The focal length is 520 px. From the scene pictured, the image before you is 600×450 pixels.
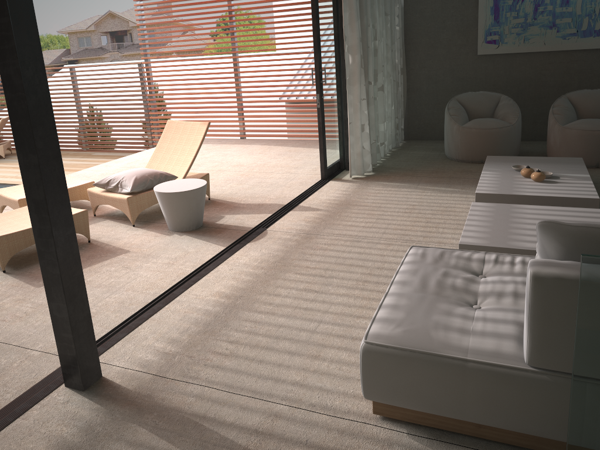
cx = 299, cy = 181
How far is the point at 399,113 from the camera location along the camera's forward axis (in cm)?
750

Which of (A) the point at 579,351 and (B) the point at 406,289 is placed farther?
(B) the point at 406,289

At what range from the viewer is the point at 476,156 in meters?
6.25

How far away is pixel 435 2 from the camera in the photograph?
7.37 m

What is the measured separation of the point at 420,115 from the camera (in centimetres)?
786

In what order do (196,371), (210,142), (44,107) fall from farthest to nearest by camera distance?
(210,142) → (196,371) → (44,107)

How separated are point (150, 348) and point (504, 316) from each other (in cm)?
180

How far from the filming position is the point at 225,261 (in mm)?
3870

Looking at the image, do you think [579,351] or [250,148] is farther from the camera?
[250,148]

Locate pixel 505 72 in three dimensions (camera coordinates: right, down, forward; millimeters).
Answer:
(2875, -1528, 7247)

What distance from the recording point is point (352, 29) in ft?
18.4

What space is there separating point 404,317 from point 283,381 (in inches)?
27.1

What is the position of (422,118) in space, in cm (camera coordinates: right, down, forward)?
(185, -95, 786)

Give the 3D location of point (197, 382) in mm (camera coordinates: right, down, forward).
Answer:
(-486, 957, 2462)

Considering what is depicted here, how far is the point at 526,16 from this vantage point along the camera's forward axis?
6.94 m

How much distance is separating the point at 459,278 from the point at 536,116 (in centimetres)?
559

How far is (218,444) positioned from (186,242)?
2428mm

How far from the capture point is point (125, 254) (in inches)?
165

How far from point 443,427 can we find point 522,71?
245 inches

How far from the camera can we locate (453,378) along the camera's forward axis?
192 centimetres

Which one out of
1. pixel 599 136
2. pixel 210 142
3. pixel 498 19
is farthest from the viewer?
pixel 210 142

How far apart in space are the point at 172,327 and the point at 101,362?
43cm

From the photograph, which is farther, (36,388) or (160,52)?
(160,52)
